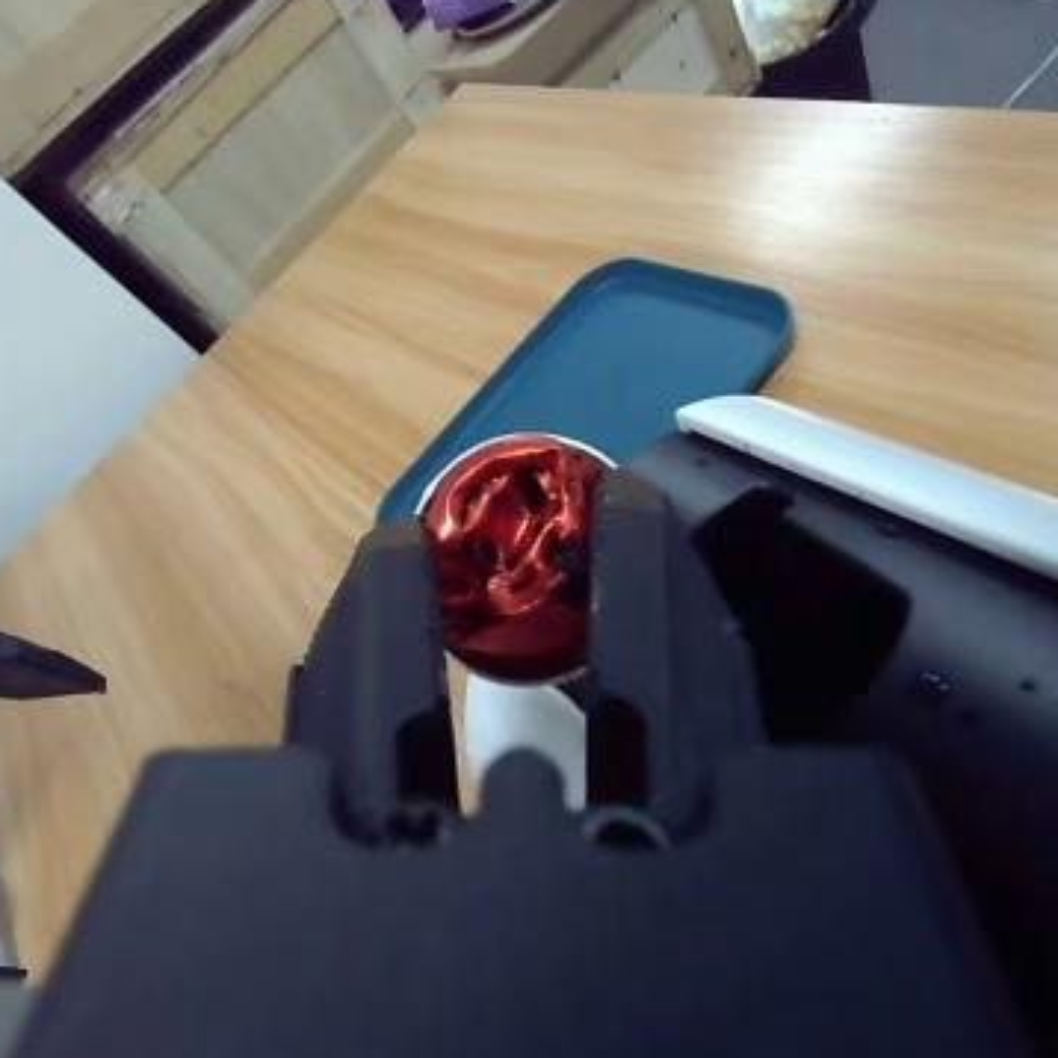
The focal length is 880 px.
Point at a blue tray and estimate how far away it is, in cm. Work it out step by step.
Pixel: (645, 341)
Opposite edges: (396, 481), (751, 287)
Size in the image = √((751 - 396)² + (481 - 287)²) = 405 px
Real size ≈ 24.0 cm
Distance from the camera = focal length × real size / size in the image = 880 × 24.0 / 405 = 52.1 cm
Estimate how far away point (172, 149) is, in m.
0.962
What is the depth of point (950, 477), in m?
0.128
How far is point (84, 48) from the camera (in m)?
0.873
